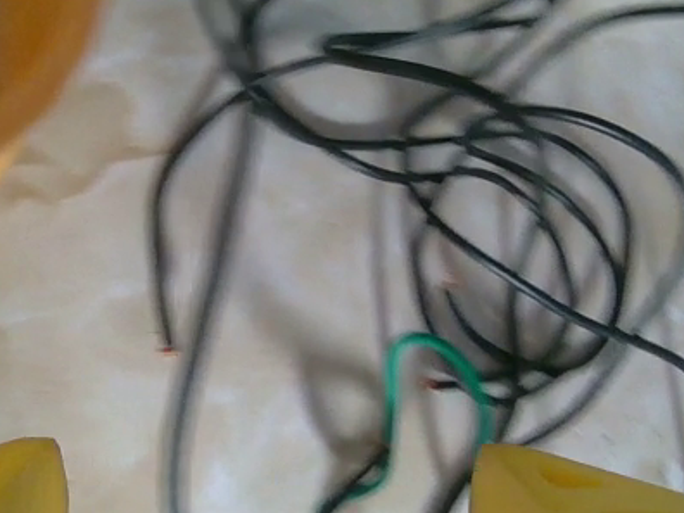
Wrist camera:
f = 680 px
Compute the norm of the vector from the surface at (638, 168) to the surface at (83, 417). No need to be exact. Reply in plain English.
Looks like 215 mm.

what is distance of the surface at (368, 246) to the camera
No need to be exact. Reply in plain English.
About 203 mm from the camera.

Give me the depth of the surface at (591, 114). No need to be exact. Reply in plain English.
262 mm or so.

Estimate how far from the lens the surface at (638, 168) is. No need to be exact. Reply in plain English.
It's roughly 266 mm from the lens.

